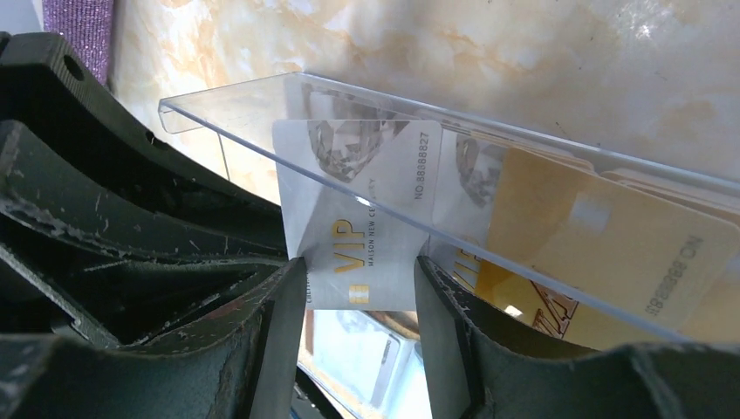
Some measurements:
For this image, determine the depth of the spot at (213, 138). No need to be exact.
The depth is 26 cm.
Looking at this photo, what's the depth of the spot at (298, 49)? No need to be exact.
The depth is 17 cm.
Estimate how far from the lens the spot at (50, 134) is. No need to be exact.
Close to 11 cm.
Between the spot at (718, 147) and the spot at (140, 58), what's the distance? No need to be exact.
It comes to 34 cm.
